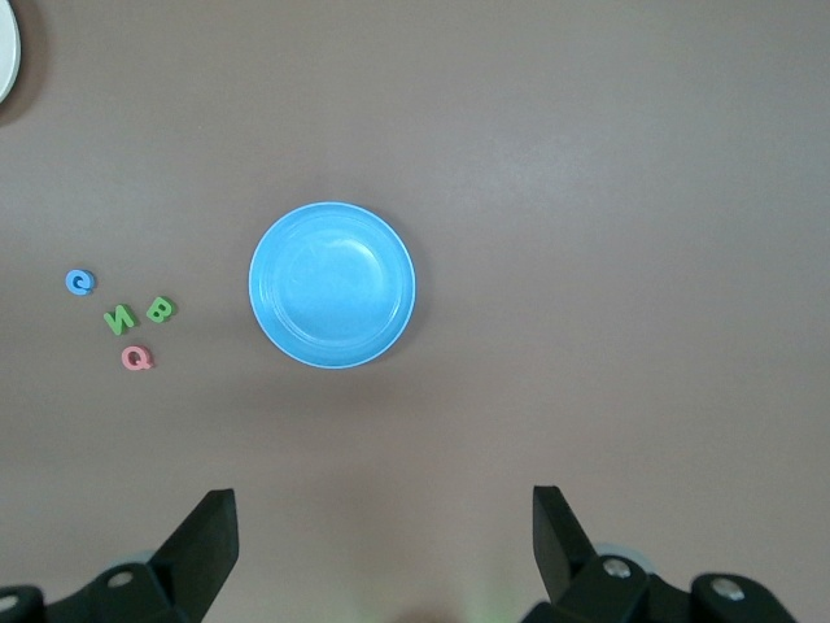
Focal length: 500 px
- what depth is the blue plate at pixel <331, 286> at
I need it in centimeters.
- 61.4 cm
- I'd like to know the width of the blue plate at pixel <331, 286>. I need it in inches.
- 7.8 in
